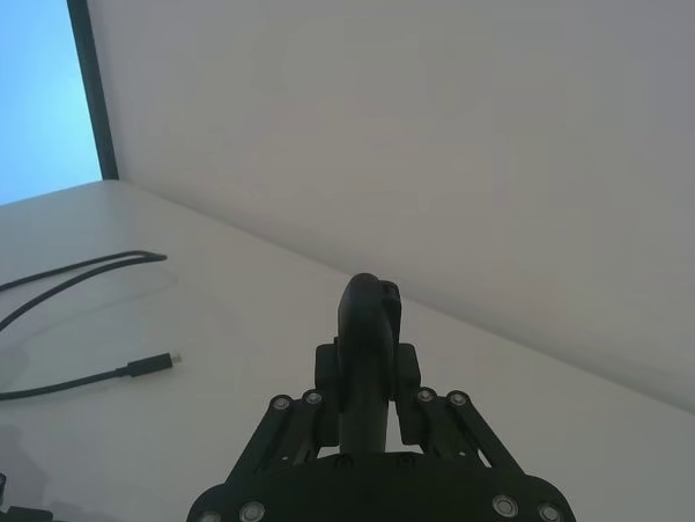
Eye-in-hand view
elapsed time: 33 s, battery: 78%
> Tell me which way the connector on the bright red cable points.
The cable is black; it points right.
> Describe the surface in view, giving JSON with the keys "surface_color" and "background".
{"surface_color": "white", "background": "plain pale wall"}
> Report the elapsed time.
33 s
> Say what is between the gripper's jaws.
A dark, rounded object
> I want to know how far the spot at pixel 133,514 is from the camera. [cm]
21.2
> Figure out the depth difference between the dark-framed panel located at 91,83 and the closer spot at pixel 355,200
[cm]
21.1
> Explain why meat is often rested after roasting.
Resting lets the juices redistribute so the meat stays moist when it is cut.
